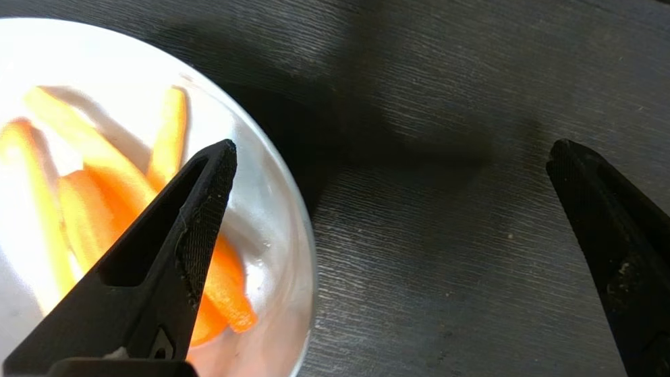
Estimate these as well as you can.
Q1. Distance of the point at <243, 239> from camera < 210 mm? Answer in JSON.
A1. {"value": true}

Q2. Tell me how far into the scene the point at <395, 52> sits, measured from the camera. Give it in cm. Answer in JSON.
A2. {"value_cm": 13.4}

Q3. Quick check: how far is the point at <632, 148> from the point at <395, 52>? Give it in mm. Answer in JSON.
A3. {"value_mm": 86}

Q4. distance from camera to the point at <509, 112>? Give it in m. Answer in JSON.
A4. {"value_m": 0.137}

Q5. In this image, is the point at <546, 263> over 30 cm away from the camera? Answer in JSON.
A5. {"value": false}

